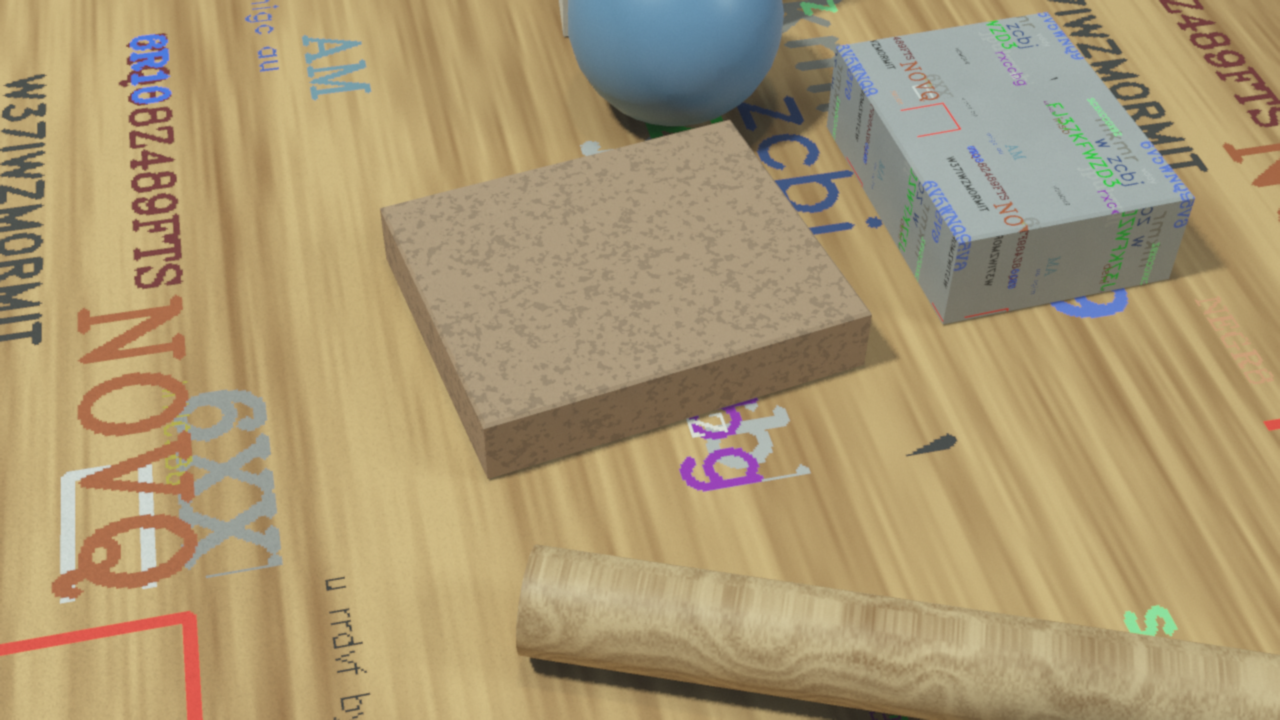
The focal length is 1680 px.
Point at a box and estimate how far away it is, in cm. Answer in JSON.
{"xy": [619, 294], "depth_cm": 43.0}
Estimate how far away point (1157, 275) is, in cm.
46.3
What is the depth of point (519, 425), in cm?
40.2
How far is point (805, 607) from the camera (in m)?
0.356
